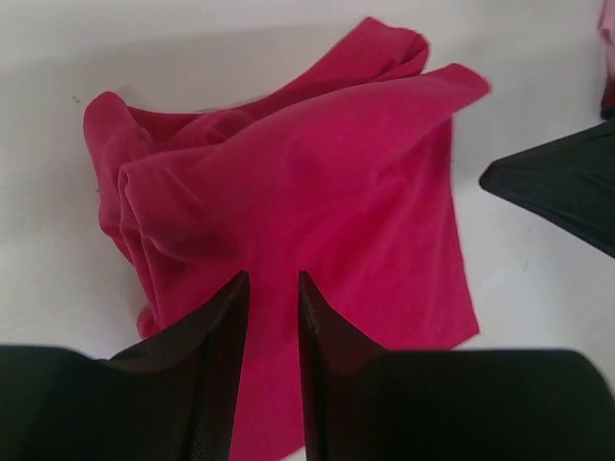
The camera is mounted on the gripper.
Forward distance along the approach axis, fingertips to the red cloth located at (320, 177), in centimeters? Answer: Approximately 4.1cm
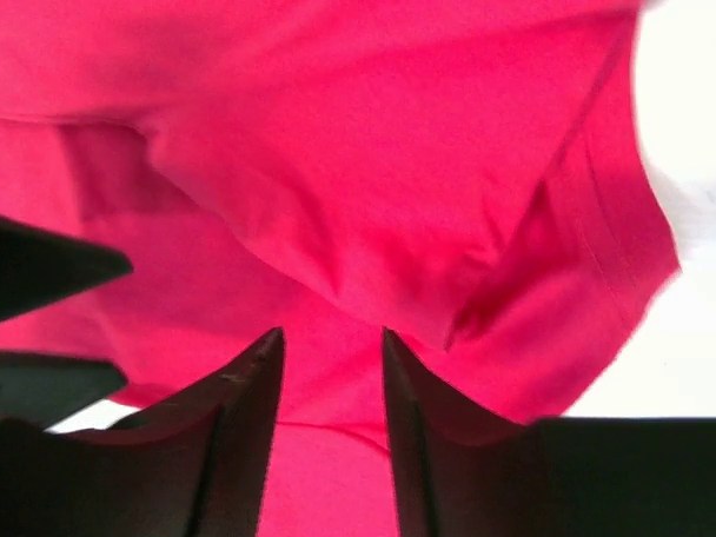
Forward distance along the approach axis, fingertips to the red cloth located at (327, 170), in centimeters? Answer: Approximately 8.6cm
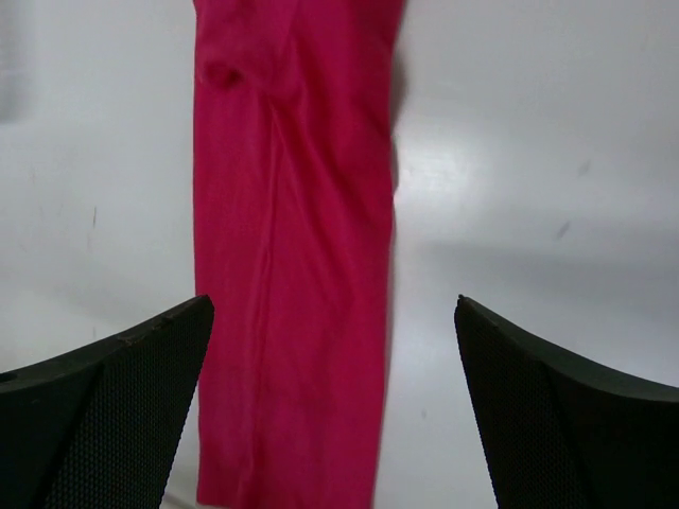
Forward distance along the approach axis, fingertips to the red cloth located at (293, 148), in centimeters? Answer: Approximately 16.5cm
